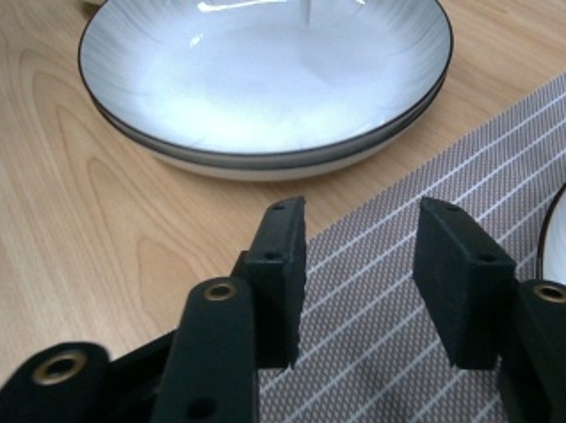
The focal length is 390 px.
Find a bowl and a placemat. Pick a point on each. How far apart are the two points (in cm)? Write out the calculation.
Bowl: at (262, 89), depth ~ 20.9 cm
Placemat: at (372, 377), depth ~ 13.3 cm
Difference in the image plane ~ 13.3 cm
Depth difference = 20.9 - 13.3 = 7.6 cm
Straight-line distance = sqrt(difference in the image plane**2 + depth difference**2) = sqrt(13.3**2 + 7.6**2) = 15.3 cm
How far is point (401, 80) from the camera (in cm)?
19.9
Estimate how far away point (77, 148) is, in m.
0.194
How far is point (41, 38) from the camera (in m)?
0.251
